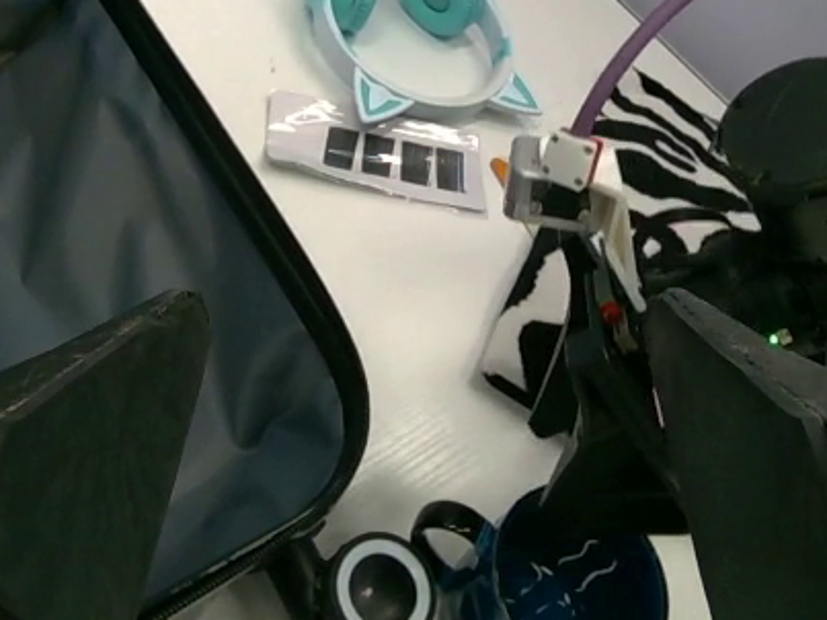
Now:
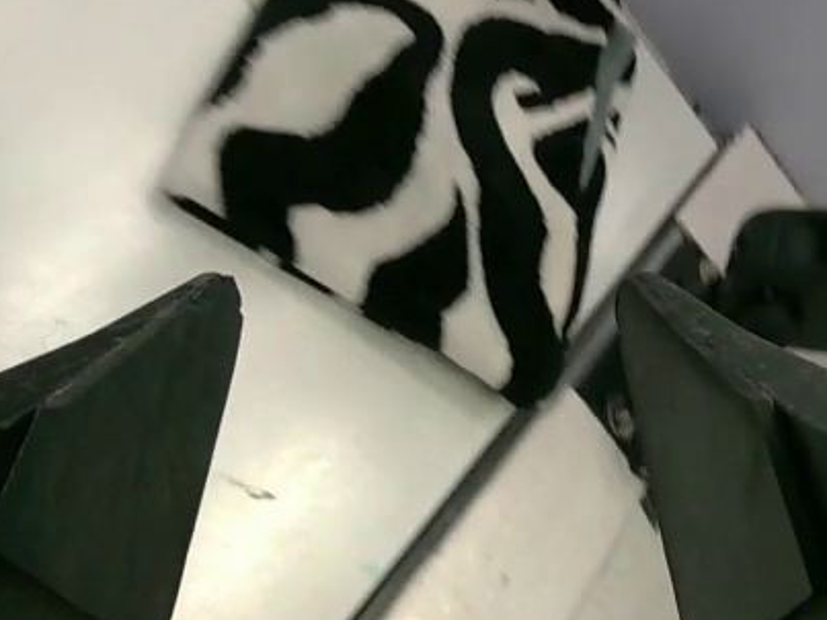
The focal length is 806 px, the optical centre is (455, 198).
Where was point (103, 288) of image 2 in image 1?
[444, 441]
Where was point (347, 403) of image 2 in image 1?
hidden
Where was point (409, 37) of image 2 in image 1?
[657, 249]
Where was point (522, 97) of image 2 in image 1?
hidden
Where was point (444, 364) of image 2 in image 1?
hidden
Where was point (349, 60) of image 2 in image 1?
hidden
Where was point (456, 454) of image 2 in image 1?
hidden
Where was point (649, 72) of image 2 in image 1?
out of view
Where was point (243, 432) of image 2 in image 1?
hidden
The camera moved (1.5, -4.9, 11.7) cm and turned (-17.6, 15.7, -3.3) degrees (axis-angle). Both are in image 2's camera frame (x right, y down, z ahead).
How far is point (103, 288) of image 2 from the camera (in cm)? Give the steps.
In image 1: (444, 441)
Lens distortion: small
With the camera's turn undone = (444, 441) rotated by (17.6, -15.7, 3.3) degrees = (213, 182)
Disparity in x = 213 - 103 = 110 px
Pixels from centre = 213 - 455 = -242 px
Depth = (focal length * move right - pixels from centre * move ahead) / disparity = (806 * 1.5 - (-242) * 11.7) / 110 = (1209 - (-2831.4)) / 110 = 4040.4 / 110 = 36.7 cm
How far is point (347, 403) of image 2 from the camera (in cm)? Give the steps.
In image 1: hidden, so can't triangulate
Depth by eye: about 40.8 cm
